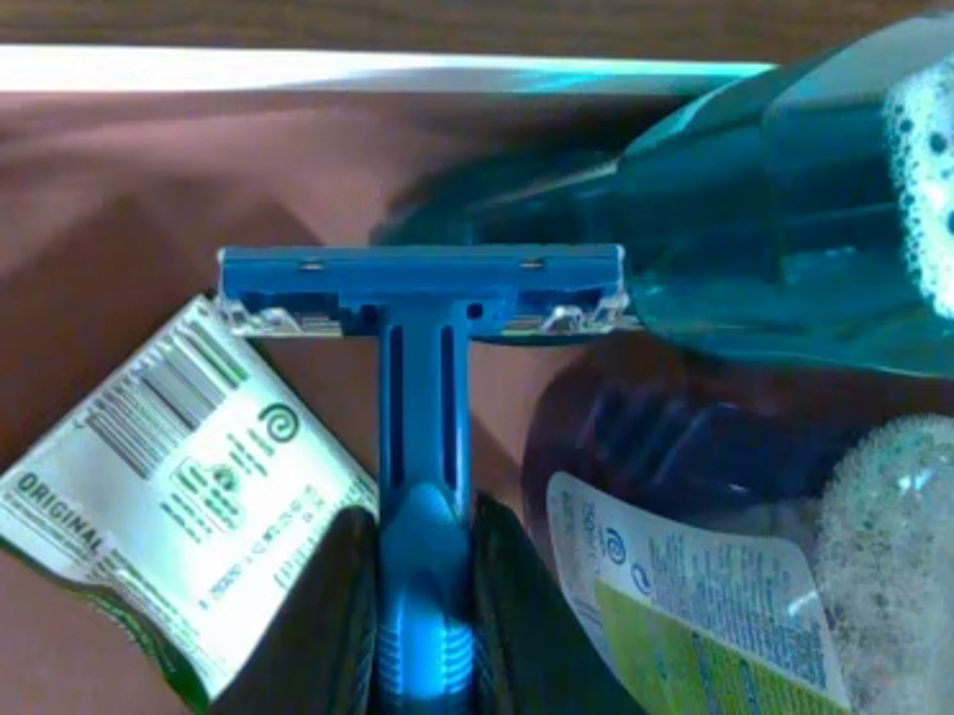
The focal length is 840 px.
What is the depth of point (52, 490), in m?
0.145
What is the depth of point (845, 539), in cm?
11.7
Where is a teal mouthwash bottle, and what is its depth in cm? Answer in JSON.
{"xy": [947, 198], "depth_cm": 7.0}
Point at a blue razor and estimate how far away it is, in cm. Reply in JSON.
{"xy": [434, 301], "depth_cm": 9.0}
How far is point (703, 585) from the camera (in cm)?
13.9
